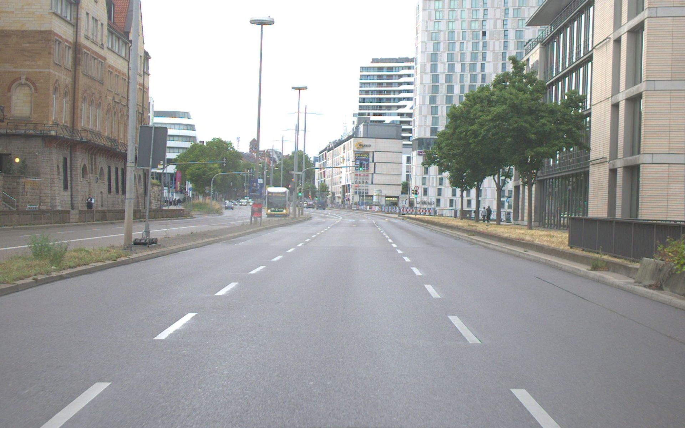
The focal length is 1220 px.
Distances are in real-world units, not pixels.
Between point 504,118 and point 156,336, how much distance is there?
51.7 meters

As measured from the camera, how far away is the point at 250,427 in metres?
8.08

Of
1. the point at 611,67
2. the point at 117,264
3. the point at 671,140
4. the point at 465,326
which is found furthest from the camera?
the point at 611,67

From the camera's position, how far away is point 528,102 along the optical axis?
62.8 m

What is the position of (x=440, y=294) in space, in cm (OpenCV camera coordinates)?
(159, 133, 1944)

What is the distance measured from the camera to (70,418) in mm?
8288

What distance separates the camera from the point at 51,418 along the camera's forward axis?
323 inches

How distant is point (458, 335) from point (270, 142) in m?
59.7

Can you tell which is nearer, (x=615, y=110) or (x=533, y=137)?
(x=533, y=137)

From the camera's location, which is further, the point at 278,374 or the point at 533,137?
the point at 533,137

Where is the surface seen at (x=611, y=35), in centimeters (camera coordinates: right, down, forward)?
(1641, -1049, 7400)

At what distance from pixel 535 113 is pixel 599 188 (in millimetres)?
14851

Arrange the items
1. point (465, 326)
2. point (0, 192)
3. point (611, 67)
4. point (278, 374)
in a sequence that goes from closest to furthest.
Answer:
point (278, 374) → point (465, 326) → point (0, 192) → point (611, 67)

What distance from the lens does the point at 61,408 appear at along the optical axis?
856 cm

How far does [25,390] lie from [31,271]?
11901 mm

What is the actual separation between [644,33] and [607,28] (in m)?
8.91

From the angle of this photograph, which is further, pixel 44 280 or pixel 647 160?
pixel 647 160

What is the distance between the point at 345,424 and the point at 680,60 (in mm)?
55947

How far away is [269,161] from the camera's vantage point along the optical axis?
72891mm

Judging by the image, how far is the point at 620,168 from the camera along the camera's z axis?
229 ft

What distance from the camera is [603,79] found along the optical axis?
247 feet

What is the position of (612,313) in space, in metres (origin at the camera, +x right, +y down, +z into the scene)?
(3.68, 1.39, 16.52)

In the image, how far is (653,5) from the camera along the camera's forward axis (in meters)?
66.1
